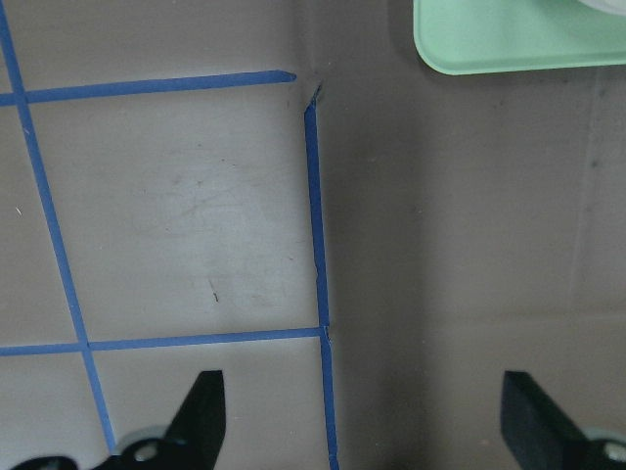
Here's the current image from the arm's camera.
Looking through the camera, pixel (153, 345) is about 463 millimetres away.
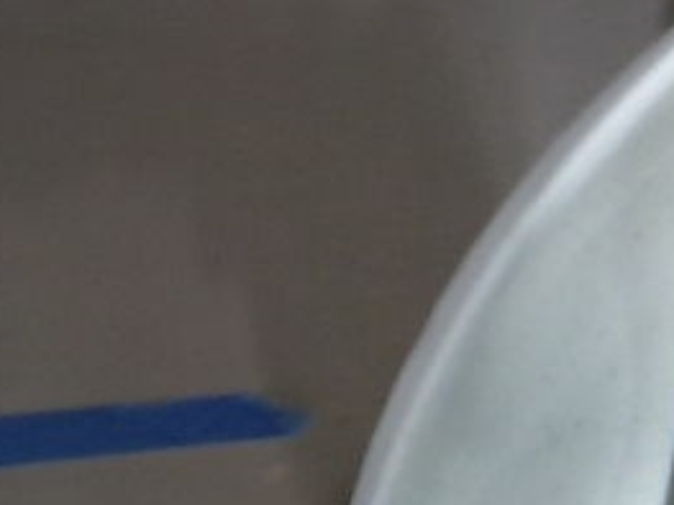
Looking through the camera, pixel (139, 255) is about 234 millimetres away.
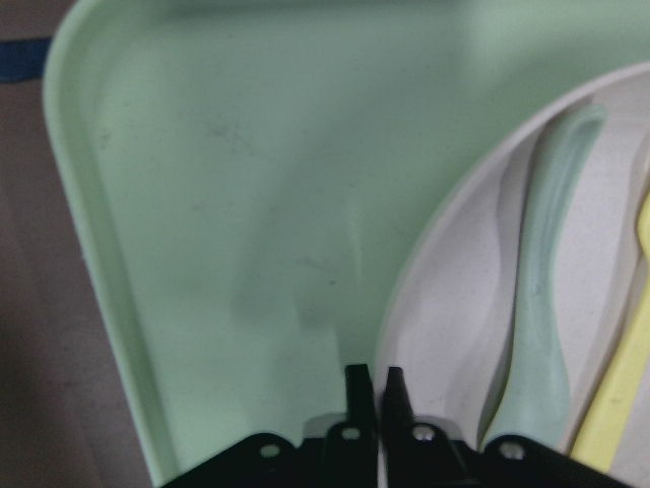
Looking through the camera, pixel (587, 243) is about 187 millimetres away.
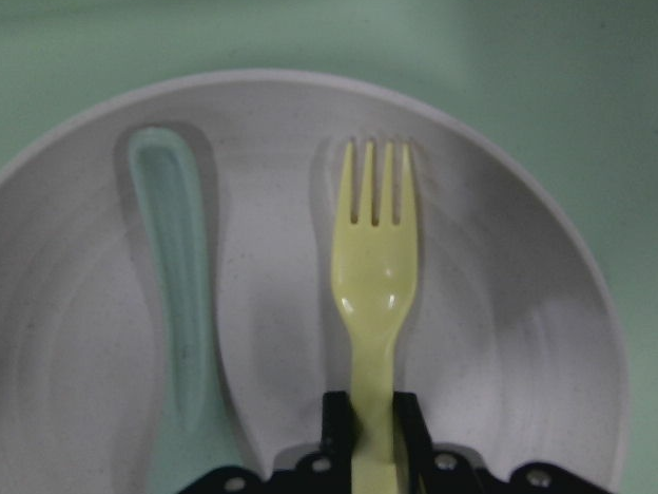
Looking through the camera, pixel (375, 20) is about 141 millimetres away.
